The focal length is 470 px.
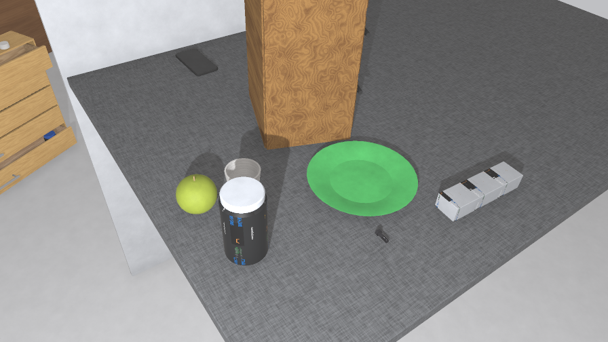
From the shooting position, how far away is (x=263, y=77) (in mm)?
970

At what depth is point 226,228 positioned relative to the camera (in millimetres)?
786

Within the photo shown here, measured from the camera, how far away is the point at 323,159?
41.36 inches

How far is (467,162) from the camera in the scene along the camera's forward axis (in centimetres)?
108.3

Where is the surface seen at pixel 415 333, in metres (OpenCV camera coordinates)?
(0.419, 0.610, 1.758)

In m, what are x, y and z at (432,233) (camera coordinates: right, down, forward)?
(0.252, 0.123, 0.917)

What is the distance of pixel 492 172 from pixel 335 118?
36.1 cm

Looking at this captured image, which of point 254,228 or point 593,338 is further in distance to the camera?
point 593,338

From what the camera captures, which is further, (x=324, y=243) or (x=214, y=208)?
(x=214, y=208)

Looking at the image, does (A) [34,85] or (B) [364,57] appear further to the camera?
(A) [34,85]

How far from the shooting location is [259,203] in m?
0.756

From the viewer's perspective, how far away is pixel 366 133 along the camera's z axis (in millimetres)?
1152

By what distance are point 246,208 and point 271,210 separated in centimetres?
20.6

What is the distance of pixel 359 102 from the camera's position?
49.39 inches

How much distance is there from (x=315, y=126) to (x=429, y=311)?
0.485 m

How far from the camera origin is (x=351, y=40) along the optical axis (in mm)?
955

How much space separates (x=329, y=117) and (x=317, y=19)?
240 mm
